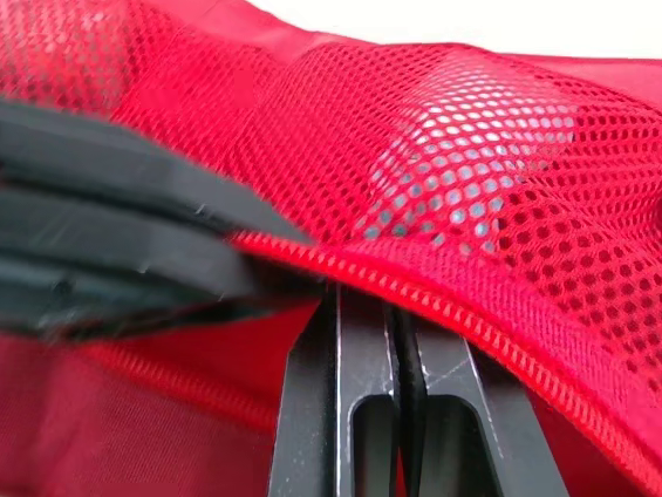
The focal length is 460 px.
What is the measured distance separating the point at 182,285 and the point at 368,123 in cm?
6.5

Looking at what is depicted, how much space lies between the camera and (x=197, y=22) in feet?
0.49

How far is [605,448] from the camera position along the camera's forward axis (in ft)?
0.20

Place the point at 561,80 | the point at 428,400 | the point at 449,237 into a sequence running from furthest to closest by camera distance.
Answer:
the point at 561,80
the point at 449,237
the point at 428,400

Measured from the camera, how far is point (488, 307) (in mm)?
65

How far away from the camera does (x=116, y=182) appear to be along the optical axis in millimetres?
60

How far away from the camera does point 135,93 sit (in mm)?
128

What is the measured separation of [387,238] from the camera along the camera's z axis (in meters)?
0.08

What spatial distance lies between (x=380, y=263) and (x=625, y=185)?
0.09m

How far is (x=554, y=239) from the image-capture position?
3.53 inches

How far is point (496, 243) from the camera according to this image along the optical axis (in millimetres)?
85

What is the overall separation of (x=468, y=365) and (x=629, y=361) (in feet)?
0.15

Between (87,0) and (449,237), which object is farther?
(87,0)

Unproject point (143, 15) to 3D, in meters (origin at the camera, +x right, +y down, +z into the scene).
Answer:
(-0.059, -0.073, 0.140)

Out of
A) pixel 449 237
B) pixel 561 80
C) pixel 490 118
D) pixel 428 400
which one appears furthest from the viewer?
pixel 561 80

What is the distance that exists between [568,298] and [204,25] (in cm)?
13.8

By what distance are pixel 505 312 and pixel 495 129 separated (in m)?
0.05

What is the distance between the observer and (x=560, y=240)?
0.09 metres

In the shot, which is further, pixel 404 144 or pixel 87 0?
pixel 87 0

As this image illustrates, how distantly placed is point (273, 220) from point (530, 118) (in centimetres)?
6.9

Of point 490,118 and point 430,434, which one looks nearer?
point 430,434

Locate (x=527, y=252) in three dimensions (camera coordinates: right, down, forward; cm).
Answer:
(3.8, 0.1, 8.7)

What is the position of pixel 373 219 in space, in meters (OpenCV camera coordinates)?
(0.008, -0.005, 0.084)
